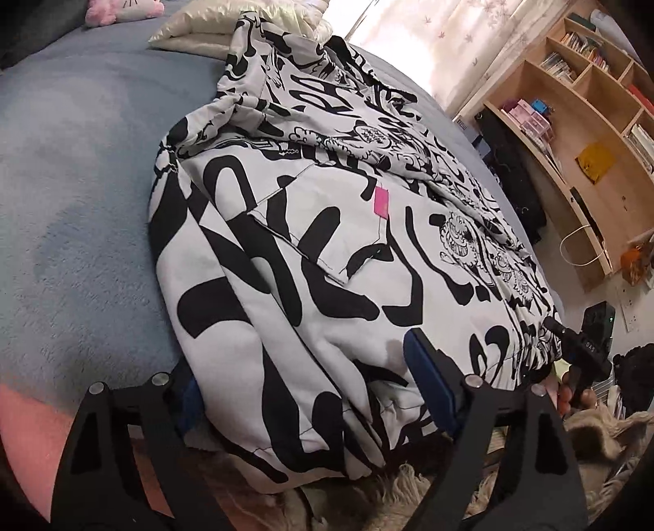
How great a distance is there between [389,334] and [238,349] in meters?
0.080

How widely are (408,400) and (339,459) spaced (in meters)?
0.048

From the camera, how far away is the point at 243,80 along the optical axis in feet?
0.785

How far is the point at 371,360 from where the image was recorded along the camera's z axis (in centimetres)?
12.0

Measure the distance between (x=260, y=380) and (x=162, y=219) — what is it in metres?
0.093

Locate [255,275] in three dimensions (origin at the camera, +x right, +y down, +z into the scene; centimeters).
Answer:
(-3.3, 0.7, 12.1)

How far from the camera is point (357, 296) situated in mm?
142

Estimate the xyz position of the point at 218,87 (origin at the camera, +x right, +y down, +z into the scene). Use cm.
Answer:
(-12.5, -20.6, 22.7)

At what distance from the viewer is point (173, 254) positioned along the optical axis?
0.337 feet

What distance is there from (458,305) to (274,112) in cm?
26.3

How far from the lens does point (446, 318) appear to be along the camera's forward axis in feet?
0.599

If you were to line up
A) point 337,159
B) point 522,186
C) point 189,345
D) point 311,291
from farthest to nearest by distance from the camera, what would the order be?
point 522,186 > point 337,159 > point 311,291 > point 189,345

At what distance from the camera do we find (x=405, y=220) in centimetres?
25.0

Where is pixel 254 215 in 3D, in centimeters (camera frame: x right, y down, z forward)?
(-4.0, -2.6, 14.1)

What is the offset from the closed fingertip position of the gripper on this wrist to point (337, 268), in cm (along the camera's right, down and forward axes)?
(0.9, -3.0, 2.6)

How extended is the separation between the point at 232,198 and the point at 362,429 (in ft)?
0.489

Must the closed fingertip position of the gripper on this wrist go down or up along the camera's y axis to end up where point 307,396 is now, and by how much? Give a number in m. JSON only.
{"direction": "down", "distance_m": 0.027}

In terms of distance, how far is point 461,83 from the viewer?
1.355 metres

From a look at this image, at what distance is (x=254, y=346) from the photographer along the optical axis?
100mm

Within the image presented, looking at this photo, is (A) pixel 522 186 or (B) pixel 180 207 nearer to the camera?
(B) pixel 180 207

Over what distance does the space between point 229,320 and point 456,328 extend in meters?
0.175

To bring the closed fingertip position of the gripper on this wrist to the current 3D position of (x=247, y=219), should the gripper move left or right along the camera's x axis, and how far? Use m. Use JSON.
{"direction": "left", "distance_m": 0.043}

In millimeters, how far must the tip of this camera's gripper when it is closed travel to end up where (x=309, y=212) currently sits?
84

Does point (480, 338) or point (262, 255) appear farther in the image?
point (480, 338)

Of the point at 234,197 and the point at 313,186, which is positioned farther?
the point at 313,186

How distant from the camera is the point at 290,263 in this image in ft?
0.430

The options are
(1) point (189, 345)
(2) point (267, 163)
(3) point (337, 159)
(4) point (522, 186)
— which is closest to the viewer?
(1) point (189, 345)
